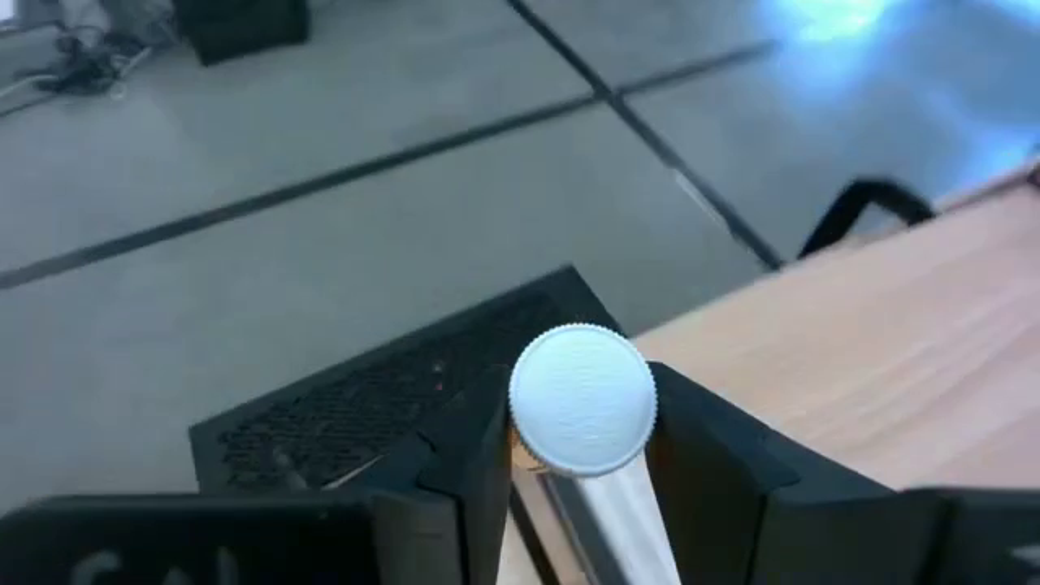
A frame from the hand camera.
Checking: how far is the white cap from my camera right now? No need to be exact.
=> 9 centimeters
